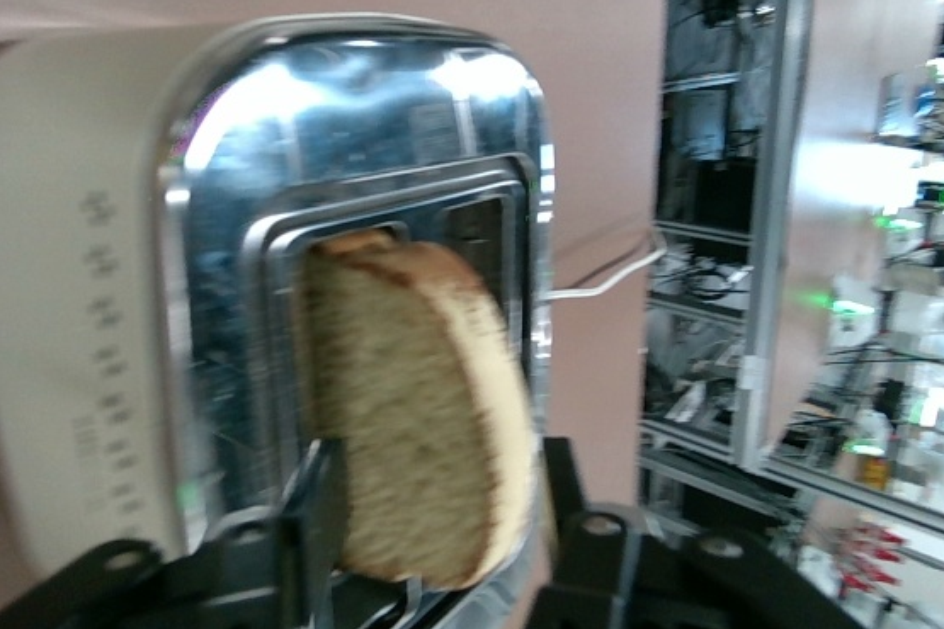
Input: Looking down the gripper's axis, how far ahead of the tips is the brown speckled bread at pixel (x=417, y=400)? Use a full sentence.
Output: The forward distance from the fingertips along the approach axis to the brown speckled bread at pixel (x=417, y=400) is 1.2 cm.
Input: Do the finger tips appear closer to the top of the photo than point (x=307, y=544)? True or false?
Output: True.
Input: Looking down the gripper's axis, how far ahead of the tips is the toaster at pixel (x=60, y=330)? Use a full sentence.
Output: The forward distance from the fingertips along the approach axis to the toaster at pixel (x=60, y=330) is 2.9 cm.
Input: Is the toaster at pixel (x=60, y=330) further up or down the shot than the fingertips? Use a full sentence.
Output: The toaster at pixel (x=60, y=330) is further up in the shot.
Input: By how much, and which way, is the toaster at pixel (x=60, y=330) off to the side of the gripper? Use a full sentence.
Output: The left-right offset of the toaster at pixel (x=60, y=330) with respect to the end effector is 11.2 cm to the left.
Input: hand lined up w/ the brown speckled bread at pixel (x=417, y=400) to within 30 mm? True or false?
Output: True
